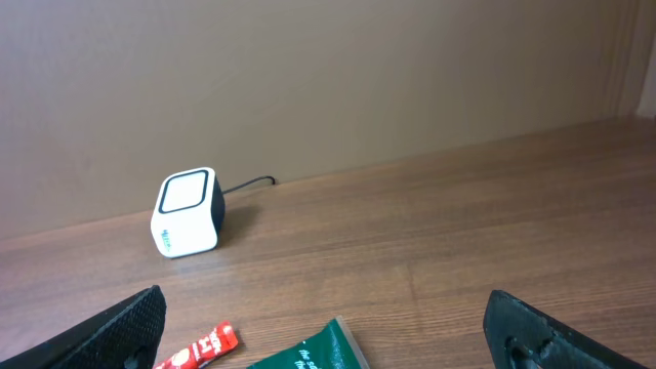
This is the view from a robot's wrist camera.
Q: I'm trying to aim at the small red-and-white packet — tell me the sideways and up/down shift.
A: Left 10.4 centimeters, then down 19.6 centimeters.
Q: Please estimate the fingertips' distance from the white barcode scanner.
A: 42.3 centimeters.
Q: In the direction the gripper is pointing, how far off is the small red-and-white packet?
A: 14.8 centimeters.
